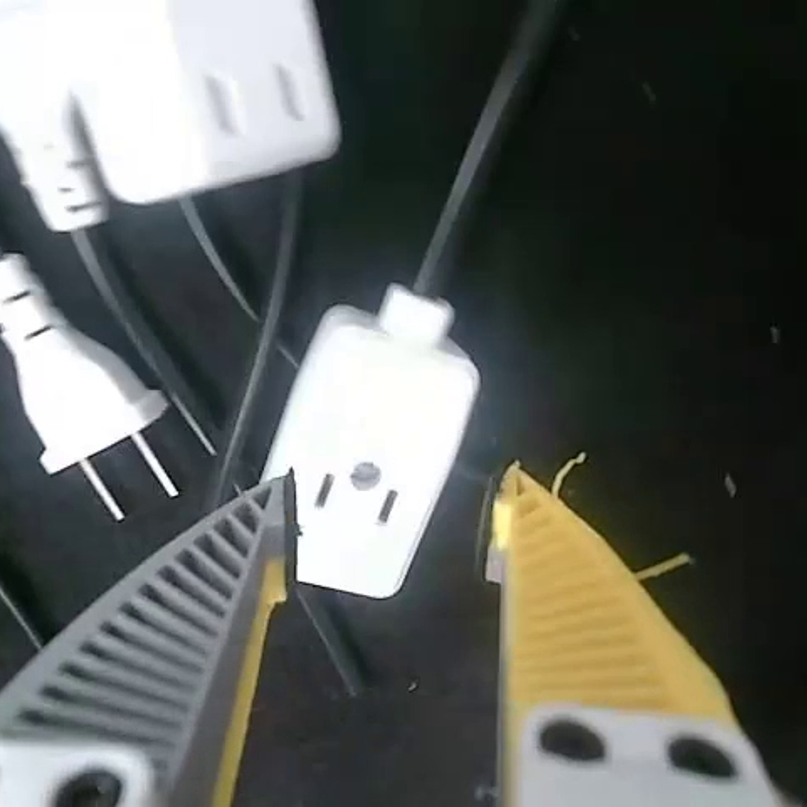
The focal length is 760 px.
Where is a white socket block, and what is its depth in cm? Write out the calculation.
Position in the image: (369, 412)
Edges: (315, 585), (420, 294)
Span in the image = sqrt((420 - 315)^2 + (585 - 294)^2) = 309 px
Physical span ≈ 5.6 cm
Depth = focal length * physical span / span in the image = 760 * 5.6 / 309 = 13.8 cm
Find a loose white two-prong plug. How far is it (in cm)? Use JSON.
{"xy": [66, 379], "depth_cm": 13.9}
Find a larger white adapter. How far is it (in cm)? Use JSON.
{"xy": [150, 86], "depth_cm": 9.7}
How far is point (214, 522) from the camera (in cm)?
11.2
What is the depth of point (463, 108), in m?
0.132
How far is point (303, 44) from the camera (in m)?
0.109
